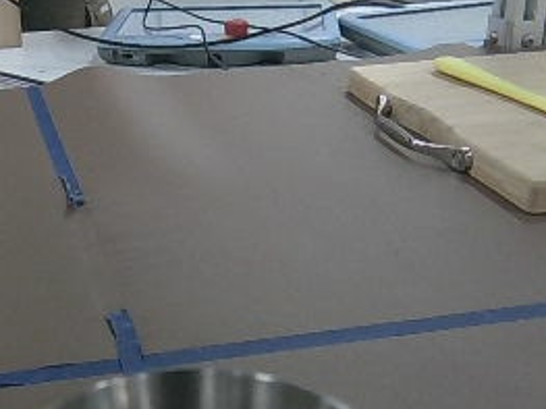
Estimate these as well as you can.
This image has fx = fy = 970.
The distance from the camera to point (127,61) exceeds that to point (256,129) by 57.2cm.
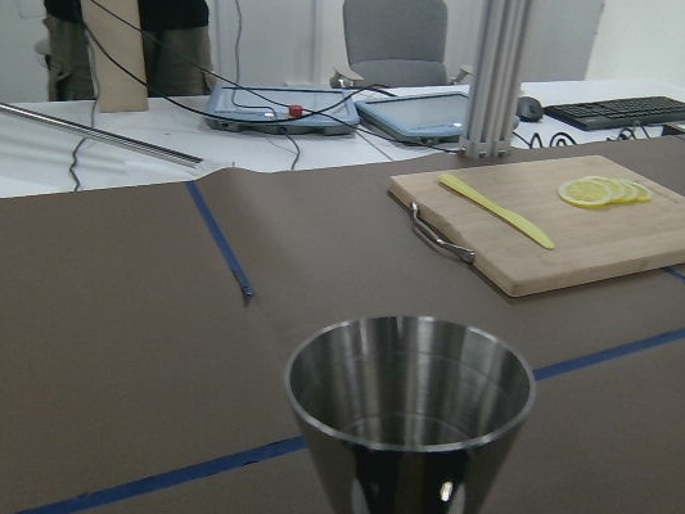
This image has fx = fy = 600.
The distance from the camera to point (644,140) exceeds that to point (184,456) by 65.0cm.
